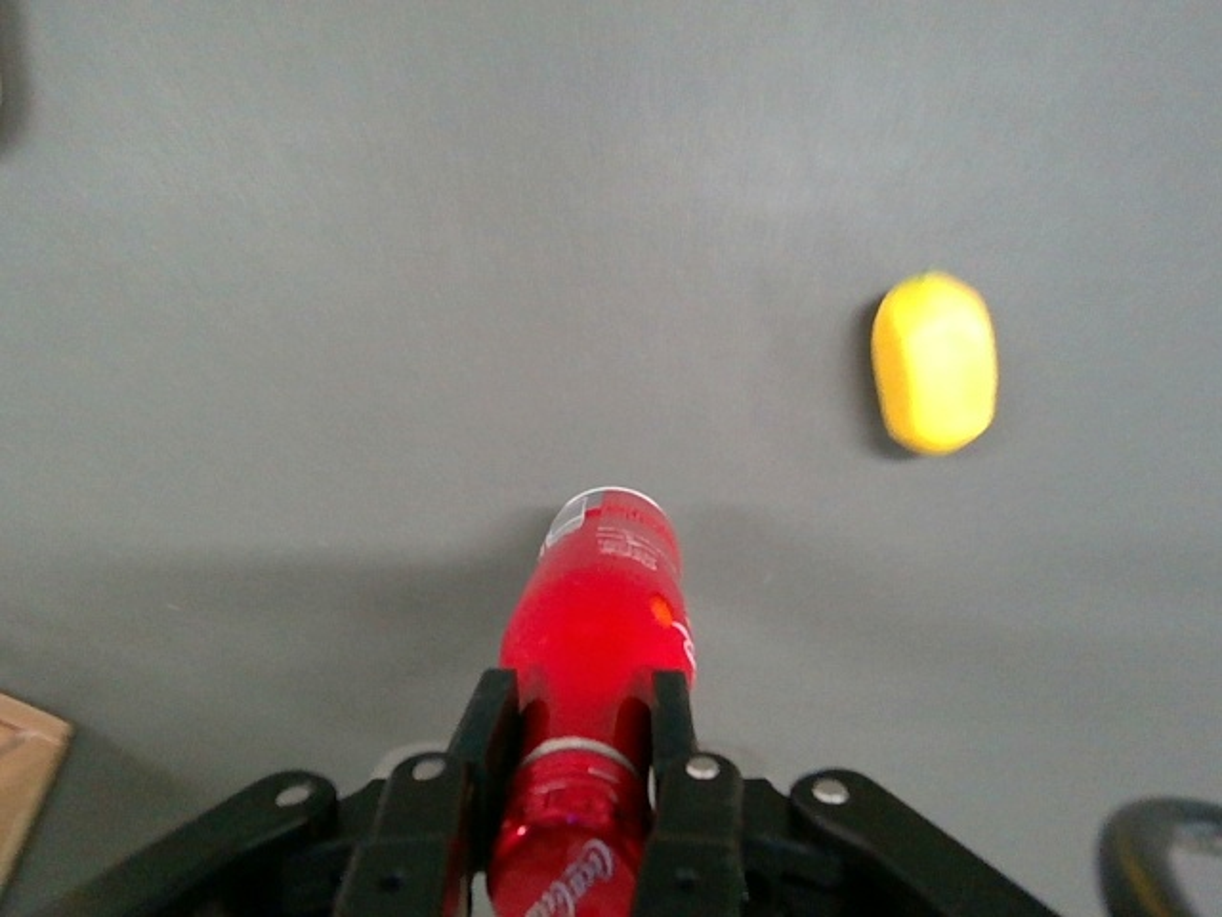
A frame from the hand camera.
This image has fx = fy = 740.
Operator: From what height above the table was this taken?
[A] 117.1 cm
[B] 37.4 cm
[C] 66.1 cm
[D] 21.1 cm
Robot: B
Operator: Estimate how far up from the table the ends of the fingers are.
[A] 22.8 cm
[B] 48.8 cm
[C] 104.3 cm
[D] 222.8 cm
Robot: A
